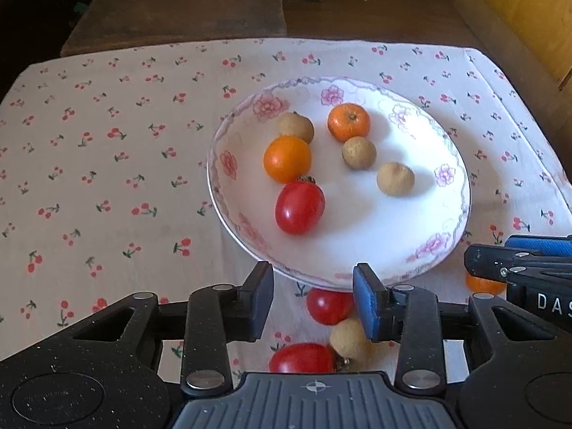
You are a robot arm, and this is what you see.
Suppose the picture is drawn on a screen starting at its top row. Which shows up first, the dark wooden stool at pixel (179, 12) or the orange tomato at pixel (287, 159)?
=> The dark wooden stool.
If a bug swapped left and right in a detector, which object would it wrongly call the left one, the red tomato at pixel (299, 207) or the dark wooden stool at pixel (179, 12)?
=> The red tomato.
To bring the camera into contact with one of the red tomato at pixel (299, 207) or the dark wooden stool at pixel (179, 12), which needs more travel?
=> The dark wooden stool.
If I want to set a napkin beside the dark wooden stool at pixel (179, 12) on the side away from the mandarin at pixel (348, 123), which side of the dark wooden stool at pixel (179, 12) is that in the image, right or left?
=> Left.
